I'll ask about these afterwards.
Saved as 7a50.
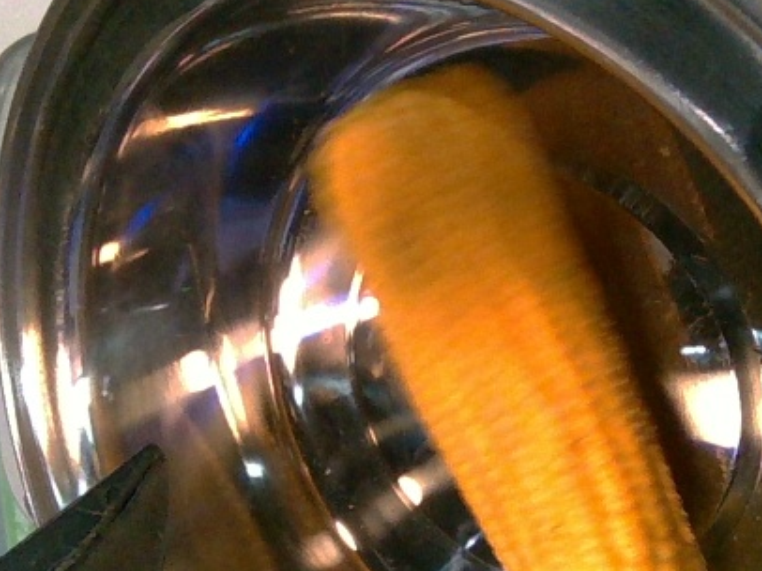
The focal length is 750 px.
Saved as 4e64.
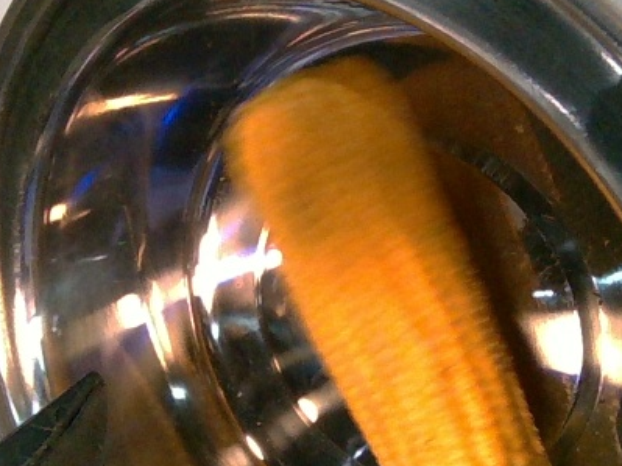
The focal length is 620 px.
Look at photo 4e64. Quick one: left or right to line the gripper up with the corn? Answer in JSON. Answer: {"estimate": "right"}
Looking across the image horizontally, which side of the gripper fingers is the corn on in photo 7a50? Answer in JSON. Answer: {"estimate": "right"}
